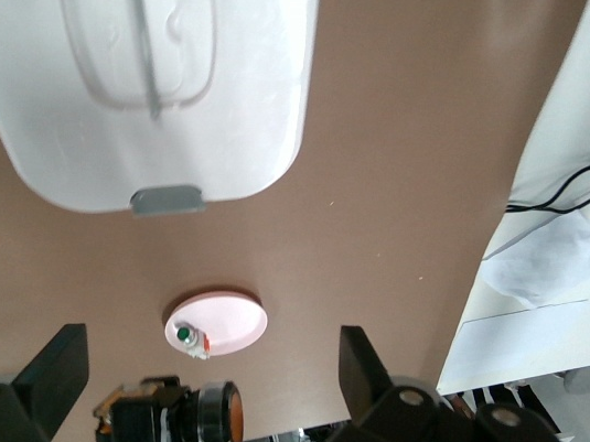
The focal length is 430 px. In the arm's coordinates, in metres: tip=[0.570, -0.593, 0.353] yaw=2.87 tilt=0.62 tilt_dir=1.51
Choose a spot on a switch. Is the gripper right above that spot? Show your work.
Switch: at (215, 417)
Where the gripper would land: (184, 99)
Offset right in the image ≈ -0.003 m
Offset up in the image ≈ -0.137 m
Image right, in the arm's axes = (cos(yaw), sin(yaw)) = (cos(2.87), sin(2.87)) = (-0.963, 0.268)
Image up, in the arm's axes = (-sin(yaw), cos(yaw)) = (-0.268, -0.963)
Move = offset right · image right + offset up · image up = -0.003 · (-0.963, 0.268) + (-0.137) · (-0.268, -0.963) = (0.040, 0.131) m
Target = tip + move = (0.570, -0.593) + (0.040, 0.131) = (0.610, -0.462) m
Distance to move = √(0.040² + 0.131²) = 0.137 m
Lined up (within 0.02 m)? 0.137 ≥ 0.02, so no
